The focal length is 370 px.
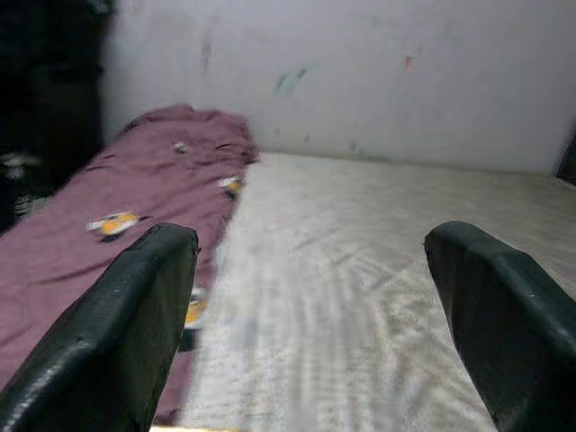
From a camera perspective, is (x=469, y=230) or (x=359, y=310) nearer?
(x=469, y=230)

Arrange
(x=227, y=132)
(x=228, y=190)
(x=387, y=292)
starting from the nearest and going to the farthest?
1. (x=387, y=292)
2. (x=228, y=190)
3. (x=227, y=132)

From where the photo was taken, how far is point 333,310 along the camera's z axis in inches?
24.15

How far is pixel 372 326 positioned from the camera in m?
0.588

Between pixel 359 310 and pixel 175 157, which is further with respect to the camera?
pixel 175 157

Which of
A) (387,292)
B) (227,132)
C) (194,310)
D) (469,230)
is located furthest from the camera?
(227,132)

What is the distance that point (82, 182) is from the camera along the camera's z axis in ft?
3.042

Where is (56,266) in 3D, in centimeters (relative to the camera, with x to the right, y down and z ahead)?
(-40.0, 9.4, 62.8)

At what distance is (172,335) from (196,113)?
129.9 cm

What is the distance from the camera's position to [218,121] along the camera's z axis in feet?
4.217

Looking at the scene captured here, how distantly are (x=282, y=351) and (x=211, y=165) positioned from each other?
695 millimetres

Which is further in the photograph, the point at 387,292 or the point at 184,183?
the point at 184,183

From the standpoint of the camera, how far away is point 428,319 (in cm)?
61.5

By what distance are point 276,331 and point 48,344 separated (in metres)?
0.530

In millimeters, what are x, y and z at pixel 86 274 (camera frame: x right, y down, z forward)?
(-339, 105, 612)

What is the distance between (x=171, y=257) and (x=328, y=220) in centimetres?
84.4

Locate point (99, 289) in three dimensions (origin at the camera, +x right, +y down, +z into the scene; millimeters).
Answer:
(-33, 14, 64)

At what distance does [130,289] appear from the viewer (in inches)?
2.54

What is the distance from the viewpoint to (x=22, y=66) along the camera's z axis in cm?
92.7

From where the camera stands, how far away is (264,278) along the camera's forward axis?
0.677m

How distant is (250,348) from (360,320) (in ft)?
0.614

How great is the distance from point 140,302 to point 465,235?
7.4 centimetres

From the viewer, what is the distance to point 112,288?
6.4 centimetres
